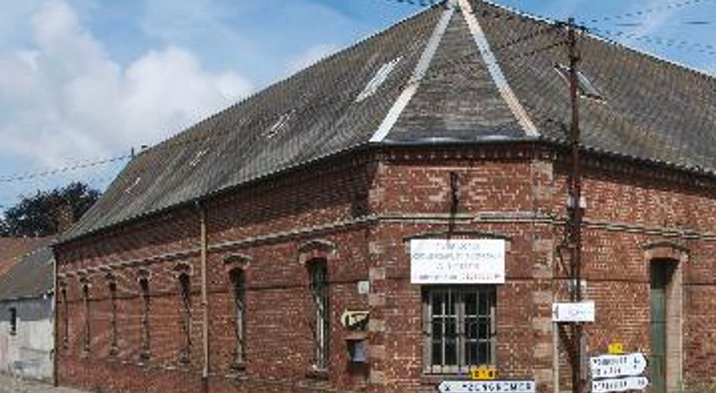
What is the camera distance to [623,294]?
20280 millimetres

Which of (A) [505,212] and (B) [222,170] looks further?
(B) [222,170]

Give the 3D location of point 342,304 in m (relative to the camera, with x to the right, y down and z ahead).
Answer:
(-0.26, 1.91, 20.06)

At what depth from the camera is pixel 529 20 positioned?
25.2 m

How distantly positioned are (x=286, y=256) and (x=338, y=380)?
3.25 m

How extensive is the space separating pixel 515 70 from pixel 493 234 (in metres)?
4.17

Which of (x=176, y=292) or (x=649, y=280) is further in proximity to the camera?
(x=176, y=292)

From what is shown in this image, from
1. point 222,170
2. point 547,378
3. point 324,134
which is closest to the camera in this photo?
point 547,378

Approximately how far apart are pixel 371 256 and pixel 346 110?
5.04m

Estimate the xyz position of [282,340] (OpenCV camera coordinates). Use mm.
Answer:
(-1458, 2827, 22489)

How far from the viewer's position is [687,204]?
21.7 metres

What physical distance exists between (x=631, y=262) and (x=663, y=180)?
75.0 inches

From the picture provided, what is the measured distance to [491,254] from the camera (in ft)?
61.3

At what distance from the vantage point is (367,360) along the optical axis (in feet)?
62.6

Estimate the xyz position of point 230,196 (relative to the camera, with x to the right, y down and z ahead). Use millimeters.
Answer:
(-2766, -12, 25081)

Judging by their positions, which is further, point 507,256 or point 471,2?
point 471,2

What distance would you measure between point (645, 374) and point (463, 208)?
4.68 m

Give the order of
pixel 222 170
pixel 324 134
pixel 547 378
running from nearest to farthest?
pixel 547 378
pixel 324 134
pixel 222 170

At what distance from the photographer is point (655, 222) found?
68.8 feet

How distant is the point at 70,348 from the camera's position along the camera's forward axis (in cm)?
4021

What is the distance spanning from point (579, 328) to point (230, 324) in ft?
29.3

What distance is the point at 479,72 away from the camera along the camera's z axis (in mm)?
20875

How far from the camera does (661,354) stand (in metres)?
21.4
